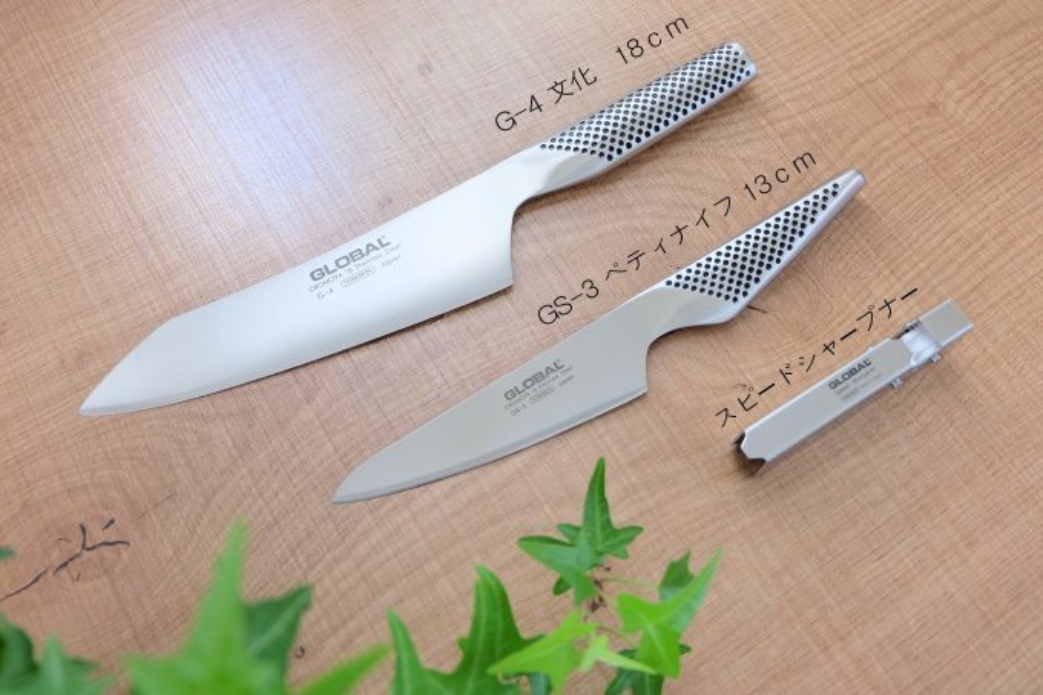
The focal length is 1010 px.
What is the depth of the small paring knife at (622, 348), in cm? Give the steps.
Edges: (337, 501), (863, 183)
True size across the line of sight ≈ 23.9 cm
Size in the image = √((863 - 337)² + (501 - 183)²) = 615 px
Depth = focal length × true size / size in the image = 1010 × 23.9 / 615 = 39.3 cm
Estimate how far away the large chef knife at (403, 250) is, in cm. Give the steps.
Edges: (80, 412), (755, 77)
True size across the line of sight ≈ 30.4 cm
Size in the image = √((755 - 80)² + (412 - 77)²) = 754 px
Depth = focal length × true size / size in the image = 1010 × 30.4 / 754 = 40.7 cm
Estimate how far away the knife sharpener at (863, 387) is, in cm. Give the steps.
Edges: (742, 457), (964, 315)
True size across the line of sight ≈ 10.0 cm
Size in the image = √((964 - 742)² + (457 - 315)²) = 264 px
Depth = focal length × true size / size in the image = 1010 × 10.0 / 264 = 38.3 cm
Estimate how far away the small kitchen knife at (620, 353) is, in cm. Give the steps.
Edges: (337, 500), (864, 180)
True size across the line of sight ≈ 24.0 cm
Size in the image = √((864 - 337)² + (500 - 180)²) = 617 px
Depth = focal length × true size / size in the image = 1010 × 24.0 / 617 = 39.3 cm
